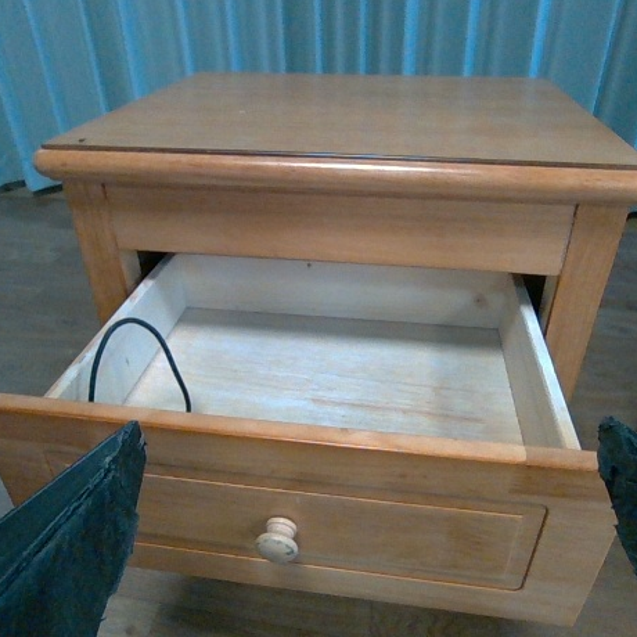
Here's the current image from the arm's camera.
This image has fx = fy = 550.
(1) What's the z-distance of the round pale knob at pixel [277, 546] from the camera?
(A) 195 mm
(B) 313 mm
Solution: B
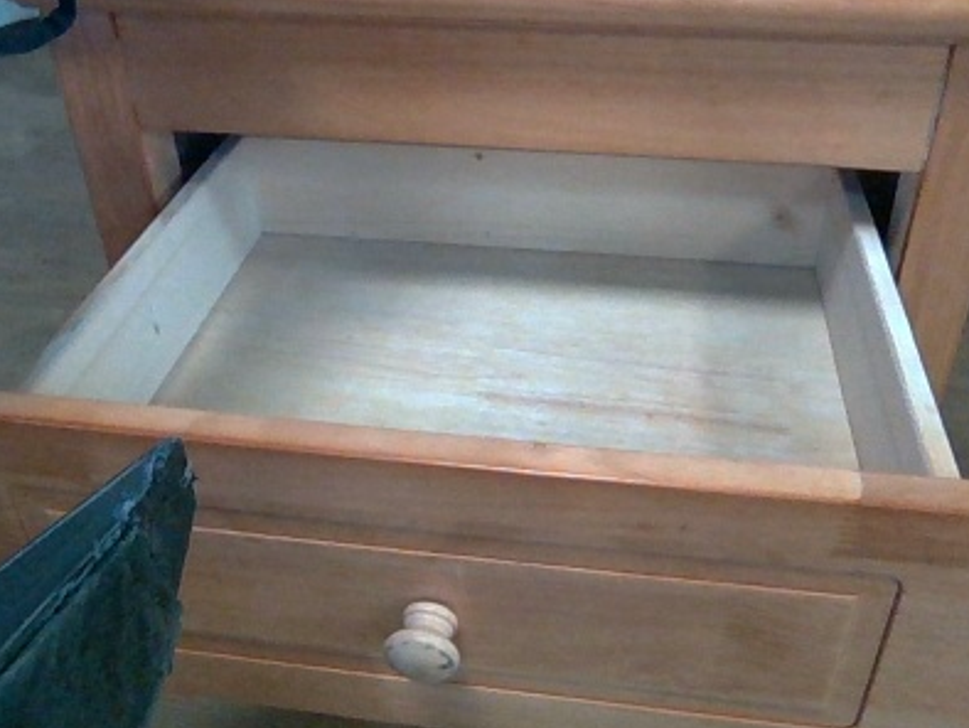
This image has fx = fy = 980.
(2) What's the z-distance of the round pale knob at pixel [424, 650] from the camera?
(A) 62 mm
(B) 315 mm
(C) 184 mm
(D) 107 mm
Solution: B
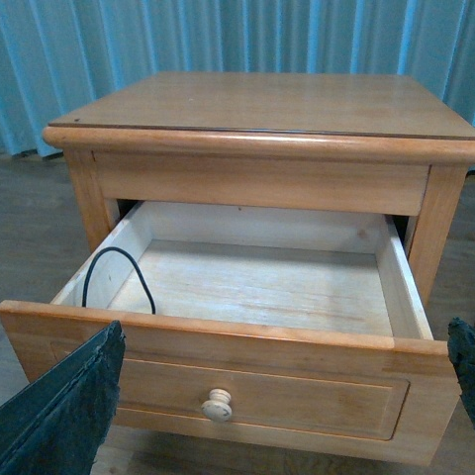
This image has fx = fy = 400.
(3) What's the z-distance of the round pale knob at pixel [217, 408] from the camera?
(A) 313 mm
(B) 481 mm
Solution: A
